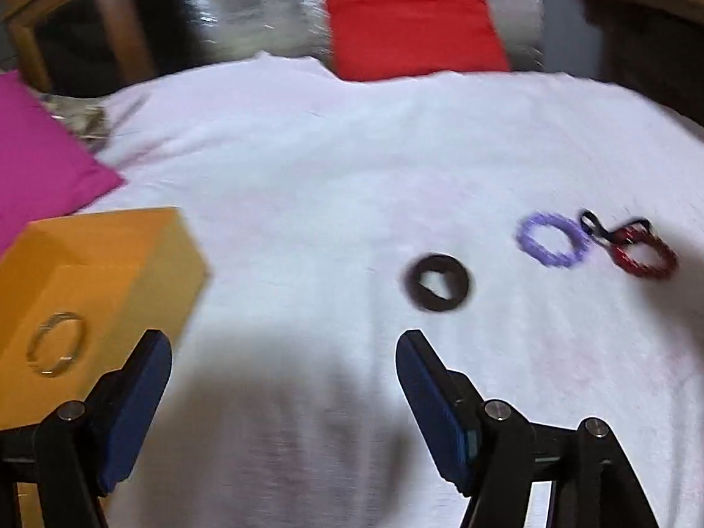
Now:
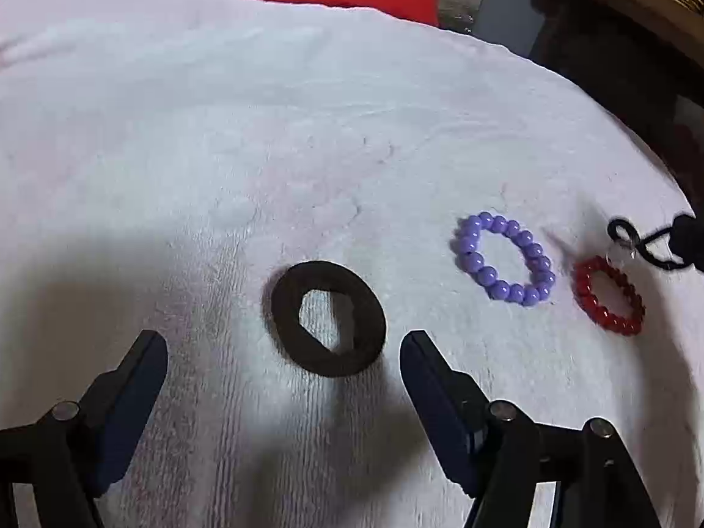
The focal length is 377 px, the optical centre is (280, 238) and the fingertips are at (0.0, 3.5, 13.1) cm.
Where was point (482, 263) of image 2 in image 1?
[536, 245]
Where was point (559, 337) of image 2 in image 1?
[599, 285]
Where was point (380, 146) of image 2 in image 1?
[467, 183]
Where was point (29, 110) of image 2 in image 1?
[209, 188]
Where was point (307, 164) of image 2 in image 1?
[419, 203]
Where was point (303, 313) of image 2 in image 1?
[427, 282]
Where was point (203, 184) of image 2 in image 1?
[355, 223]
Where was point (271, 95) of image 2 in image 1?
[389, 161]
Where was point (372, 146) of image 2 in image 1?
[462, 185]
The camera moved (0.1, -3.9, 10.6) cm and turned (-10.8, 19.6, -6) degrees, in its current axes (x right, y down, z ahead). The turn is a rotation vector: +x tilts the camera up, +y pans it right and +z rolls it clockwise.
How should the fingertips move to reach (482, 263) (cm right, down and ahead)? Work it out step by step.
Same point in image 1: (536, 245)
Lens distortion: too large to triangulate
Estimated depth: about 15.7 cm
Right of the camera: about 9.4 cm
Down from the camera: about 1.2 cm
Offset = (right, down, depth) - fingertips = (9.4, 1.2, 15.7) - (0.0, 3.5, 13.1) = (9.4, -2.3, 2.6) cm
Is that point where the fingertips would close? no
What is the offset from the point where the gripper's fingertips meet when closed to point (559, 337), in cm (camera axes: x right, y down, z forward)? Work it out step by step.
Same point in image 1: (599, 285)
Lens distortion: too large to triangulate
Estimated depth: about 14.0 cm
Right of the camera: about 13.5 cm
Down from the camera: about 4.8 cm
Offset = (right, down, depth) - fingertips = (13.5, 4.8, 14.0) - (0.0, 3.5, 13.1) = (13.5, 1.3, 0.9) cm
Is that point where the fingertips would close? no
